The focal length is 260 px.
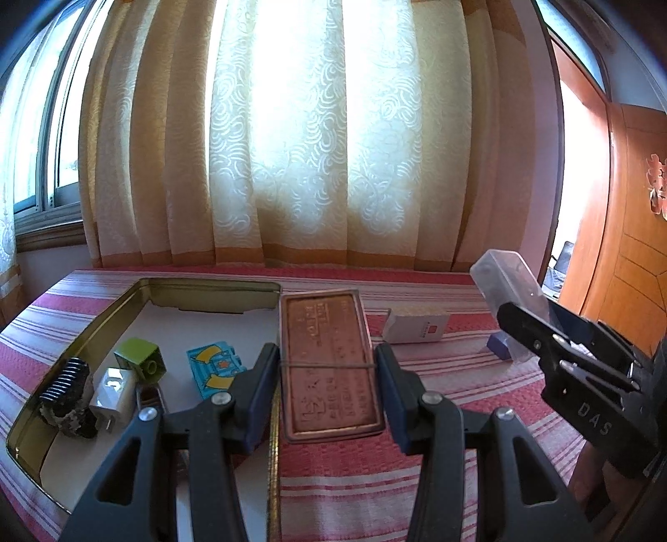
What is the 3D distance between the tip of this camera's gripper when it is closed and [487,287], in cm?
11.5

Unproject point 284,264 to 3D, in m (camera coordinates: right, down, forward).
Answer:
(-0.082, -0.042, 0.496)

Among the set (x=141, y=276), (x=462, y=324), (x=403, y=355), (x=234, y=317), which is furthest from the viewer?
(x=141, y=276)

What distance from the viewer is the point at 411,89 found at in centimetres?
34.3

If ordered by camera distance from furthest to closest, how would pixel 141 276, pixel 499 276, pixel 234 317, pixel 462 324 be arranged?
pixel 141 276 > pixel 462 324 > pixel 234 317 > pixel 499 276

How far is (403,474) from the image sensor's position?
14.0 centimetres

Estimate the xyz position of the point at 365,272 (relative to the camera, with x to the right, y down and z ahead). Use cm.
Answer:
(7.7, -2.5, 49.9)

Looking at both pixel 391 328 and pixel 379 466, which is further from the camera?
pixel 391 328

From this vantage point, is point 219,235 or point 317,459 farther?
point 219,235

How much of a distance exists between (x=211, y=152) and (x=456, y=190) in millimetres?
478

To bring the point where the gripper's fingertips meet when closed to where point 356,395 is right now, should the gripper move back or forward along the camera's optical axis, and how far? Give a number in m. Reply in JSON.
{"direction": "back", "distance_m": 0.032}

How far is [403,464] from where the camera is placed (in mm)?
148

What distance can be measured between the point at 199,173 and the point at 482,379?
0.516 meters

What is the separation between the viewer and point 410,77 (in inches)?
13.01

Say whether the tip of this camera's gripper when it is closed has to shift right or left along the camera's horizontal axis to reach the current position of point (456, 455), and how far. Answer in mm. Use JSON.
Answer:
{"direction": "right", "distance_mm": 35}

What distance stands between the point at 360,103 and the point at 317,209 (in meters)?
0.225

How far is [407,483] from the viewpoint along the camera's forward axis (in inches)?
5.21

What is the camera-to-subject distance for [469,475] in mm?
130

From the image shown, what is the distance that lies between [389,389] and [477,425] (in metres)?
0.037

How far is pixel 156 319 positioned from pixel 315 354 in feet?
0.863

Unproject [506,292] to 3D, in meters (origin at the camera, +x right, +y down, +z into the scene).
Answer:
(0.116, 0.005, 0.134)

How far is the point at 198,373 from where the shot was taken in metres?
0.170

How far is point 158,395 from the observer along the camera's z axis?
0.157 meters

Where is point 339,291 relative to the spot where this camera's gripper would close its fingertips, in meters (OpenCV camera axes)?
(0.007, -0.032, 0.001)

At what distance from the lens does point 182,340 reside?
24.7cm

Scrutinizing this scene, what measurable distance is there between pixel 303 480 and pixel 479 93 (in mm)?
677

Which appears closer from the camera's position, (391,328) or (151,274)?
(391,328)
